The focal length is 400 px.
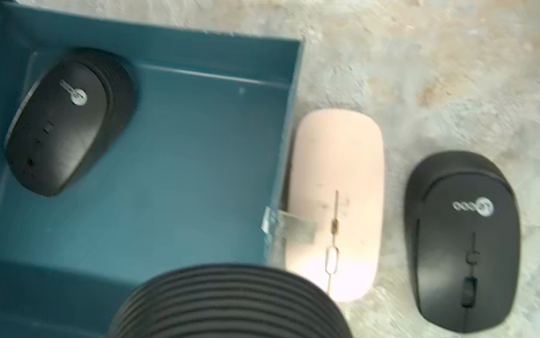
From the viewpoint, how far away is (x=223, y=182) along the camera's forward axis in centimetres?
27.2

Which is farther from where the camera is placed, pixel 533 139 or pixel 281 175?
pixel 533 139

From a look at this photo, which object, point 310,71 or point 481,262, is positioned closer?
point 481,262

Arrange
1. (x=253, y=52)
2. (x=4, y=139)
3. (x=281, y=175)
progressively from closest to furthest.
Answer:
(x=281, y=175)
(x=253, y=52)
(x=4, y=139)

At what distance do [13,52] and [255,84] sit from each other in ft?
0.543

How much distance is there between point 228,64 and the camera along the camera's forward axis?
0.859 ft

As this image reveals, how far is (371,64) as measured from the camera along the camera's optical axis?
28.1cm

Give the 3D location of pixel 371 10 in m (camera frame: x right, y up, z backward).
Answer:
(0.070, 0.104, -0.287)

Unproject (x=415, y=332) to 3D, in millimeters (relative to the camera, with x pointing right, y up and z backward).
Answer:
(89, -95, -256)

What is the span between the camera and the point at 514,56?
27.8cm

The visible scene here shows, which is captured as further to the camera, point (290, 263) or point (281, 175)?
point (290, 263)

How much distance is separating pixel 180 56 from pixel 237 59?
0.040 metres

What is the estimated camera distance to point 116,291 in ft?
0.866

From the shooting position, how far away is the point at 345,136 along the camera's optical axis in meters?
0.255

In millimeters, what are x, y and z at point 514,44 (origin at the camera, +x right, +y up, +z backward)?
(161, 78, -279)

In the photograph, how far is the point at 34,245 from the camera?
0.883 feet

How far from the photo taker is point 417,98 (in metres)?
0.277

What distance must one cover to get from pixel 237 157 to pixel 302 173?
50 mm

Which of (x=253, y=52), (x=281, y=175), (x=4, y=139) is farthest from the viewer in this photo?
(x=4, y=139)

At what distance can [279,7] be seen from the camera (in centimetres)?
28.9

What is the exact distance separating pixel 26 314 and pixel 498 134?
33.3cm

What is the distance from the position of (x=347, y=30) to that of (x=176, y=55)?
0.395 feet

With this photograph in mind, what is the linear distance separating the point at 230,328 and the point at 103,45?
237 mm
